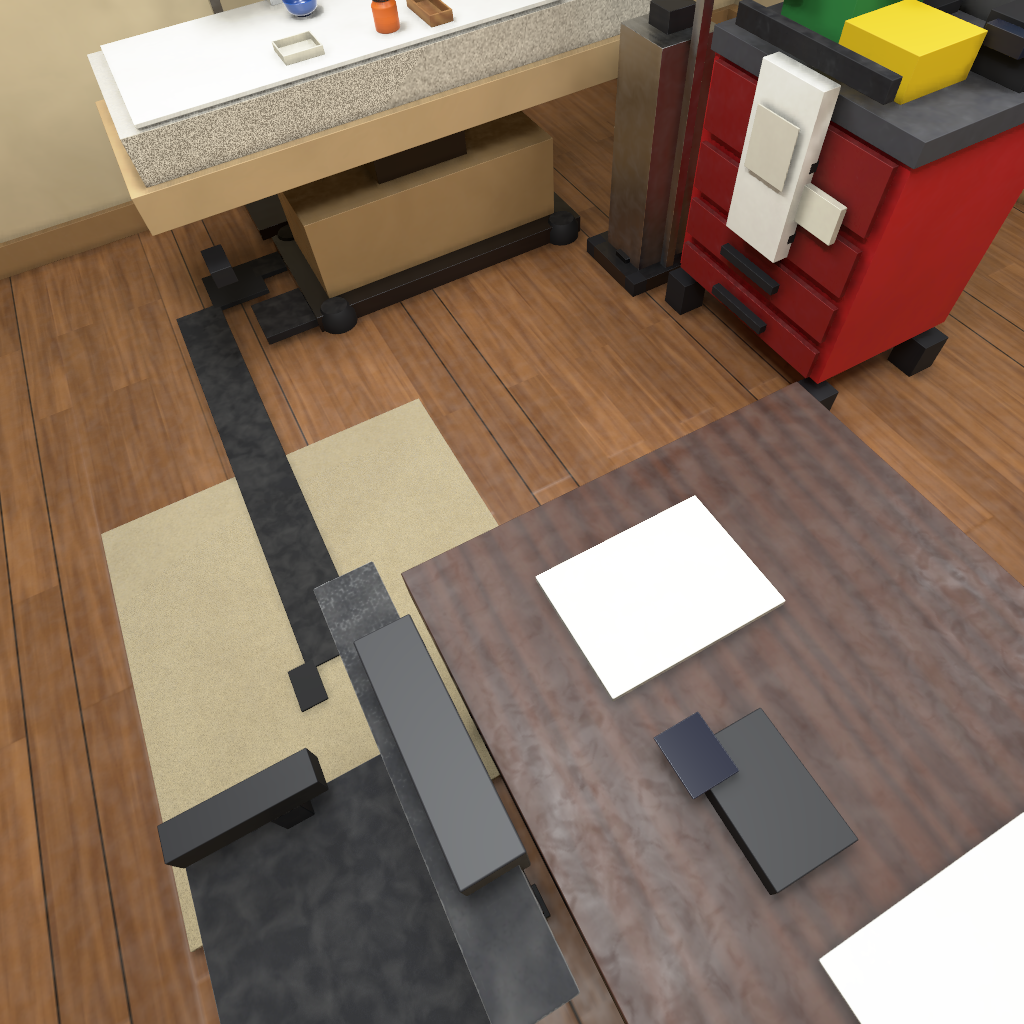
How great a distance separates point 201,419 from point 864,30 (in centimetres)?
221.9

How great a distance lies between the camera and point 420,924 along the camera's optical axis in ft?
3.441

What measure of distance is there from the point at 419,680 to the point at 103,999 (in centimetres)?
146.6

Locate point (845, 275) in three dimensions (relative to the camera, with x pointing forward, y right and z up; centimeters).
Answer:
(175.3, 86.8, 61.5)

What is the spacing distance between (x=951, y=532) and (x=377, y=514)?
1517 mm

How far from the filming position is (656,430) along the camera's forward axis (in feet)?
7.305

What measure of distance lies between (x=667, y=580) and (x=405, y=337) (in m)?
1.830

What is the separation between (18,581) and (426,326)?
1.589 m

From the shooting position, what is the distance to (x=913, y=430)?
2.158m

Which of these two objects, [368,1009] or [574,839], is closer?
[574,839]

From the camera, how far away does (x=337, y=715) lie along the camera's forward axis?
1.751 meters

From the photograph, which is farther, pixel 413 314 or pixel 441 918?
pixel 413 314

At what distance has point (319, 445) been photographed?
2263 mm

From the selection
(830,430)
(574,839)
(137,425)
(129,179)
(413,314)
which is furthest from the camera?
(413,314)

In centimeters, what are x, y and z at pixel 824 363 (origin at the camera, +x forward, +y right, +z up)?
(198.9, 92.3, 43.9)

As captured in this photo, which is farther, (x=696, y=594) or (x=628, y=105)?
(x=628, y=105)

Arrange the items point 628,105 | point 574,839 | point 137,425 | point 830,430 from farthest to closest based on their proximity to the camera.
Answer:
point 137,425 > point 628,105 > point 830,430 > point 574,839

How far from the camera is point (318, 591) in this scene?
0.725 m

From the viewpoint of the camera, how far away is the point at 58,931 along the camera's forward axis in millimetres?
1536

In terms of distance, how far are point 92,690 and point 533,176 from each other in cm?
232.3

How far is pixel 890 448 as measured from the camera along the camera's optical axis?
2.125 metres

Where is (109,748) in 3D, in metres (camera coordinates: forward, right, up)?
(1.761, -1.052, -0.618)

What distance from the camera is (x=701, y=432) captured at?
1192mm
